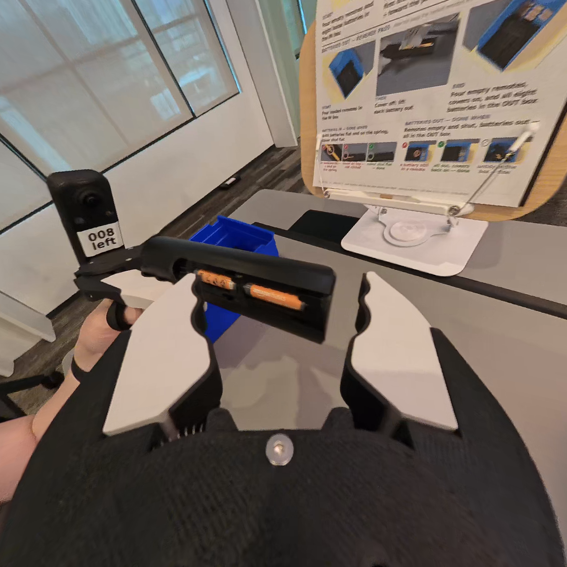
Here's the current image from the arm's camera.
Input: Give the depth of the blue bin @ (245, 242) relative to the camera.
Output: About 0.572 m.
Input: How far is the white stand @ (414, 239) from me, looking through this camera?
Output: About 0.449 m.
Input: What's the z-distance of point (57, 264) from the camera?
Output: About 2.205 m.
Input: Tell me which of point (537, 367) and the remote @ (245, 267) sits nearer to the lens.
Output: The remote @ (245, 267).
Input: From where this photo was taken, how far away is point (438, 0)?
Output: About 0.237 m.
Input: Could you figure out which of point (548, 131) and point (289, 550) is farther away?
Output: Point (548, 131).
